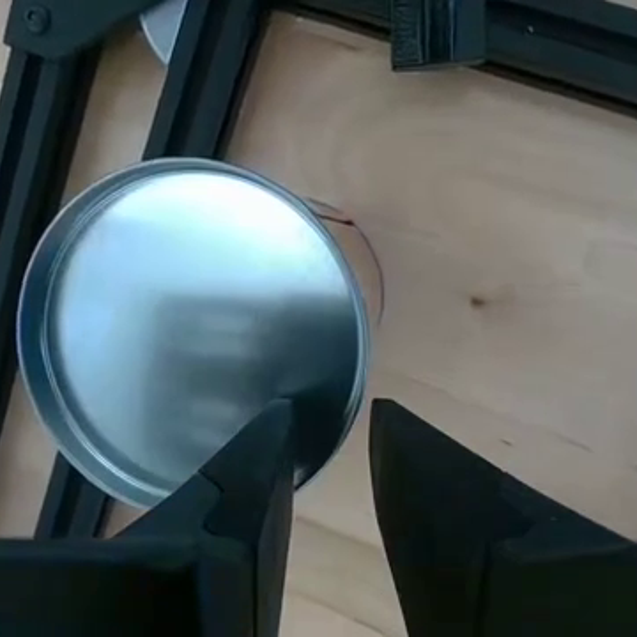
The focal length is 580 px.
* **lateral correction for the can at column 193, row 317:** left
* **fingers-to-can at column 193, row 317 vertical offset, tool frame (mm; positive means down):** -16
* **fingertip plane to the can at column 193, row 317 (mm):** 16
